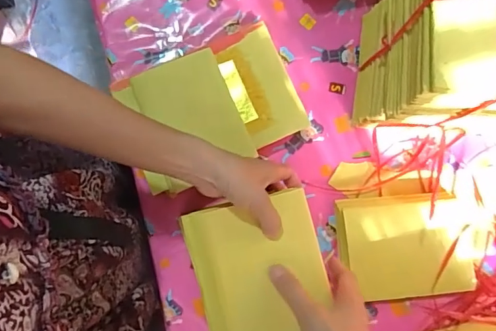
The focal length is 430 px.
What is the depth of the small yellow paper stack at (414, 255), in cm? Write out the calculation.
Opposite edges: (338, 248), (473, 248)
Actual size ≈ 17.6 cm
Size in pixels = 473 − 338 = 135 px
Depth = focal length × actual size / size in pixels = 430 × 17.6 / 135 = 56.1 cm
